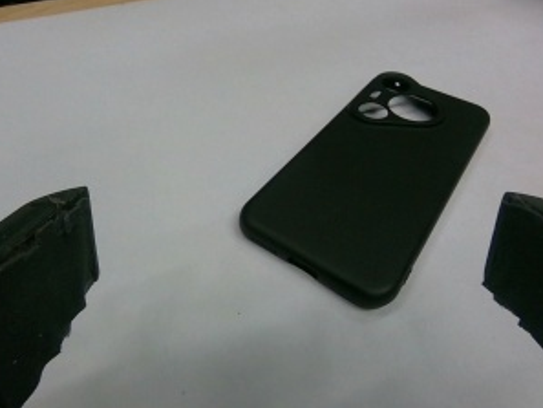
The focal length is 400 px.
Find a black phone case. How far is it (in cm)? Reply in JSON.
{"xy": [364, 205], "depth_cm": 18.8}
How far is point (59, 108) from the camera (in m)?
0.258
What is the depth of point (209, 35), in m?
0.329
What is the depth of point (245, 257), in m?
0.180
